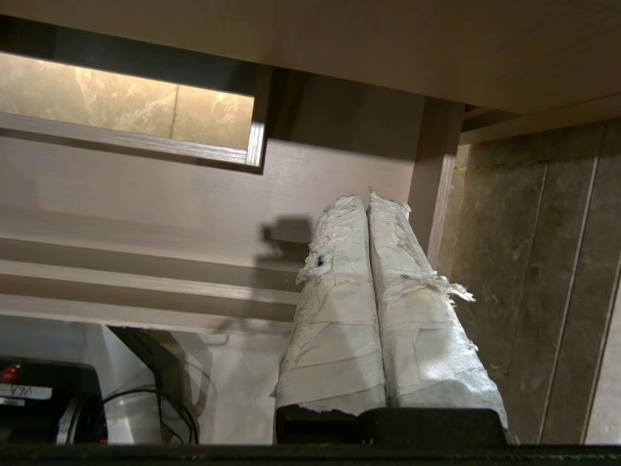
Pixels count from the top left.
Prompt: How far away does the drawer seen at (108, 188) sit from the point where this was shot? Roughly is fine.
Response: 0.66 meters

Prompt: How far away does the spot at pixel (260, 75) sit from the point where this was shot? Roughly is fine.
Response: 0.55 meters

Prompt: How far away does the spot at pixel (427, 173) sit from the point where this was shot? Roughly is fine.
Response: 0.64 meters

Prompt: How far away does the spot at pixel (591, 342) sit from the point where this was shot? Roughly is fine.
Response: 0.45 meters

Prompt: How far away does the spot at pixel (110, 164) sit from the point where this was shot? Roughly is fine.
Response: 0.65 meters

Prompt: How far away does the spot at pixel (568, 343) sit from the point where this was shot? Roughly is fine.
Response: 0.48 meters

